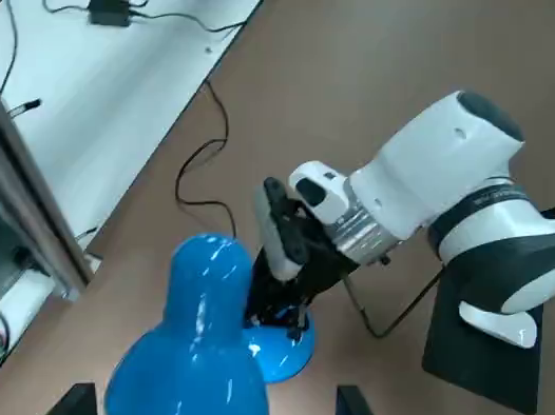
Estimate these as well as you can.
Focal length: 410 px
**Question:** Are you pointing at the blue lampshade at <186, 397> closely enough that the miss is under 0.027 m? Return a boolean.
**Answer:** false

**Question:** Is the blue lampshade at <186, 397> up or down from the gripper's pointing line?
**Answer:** It's down in the gripper's frame.

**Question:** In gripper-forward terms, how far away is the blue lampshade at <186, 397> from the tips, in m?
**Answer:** Close to 0.065 m.

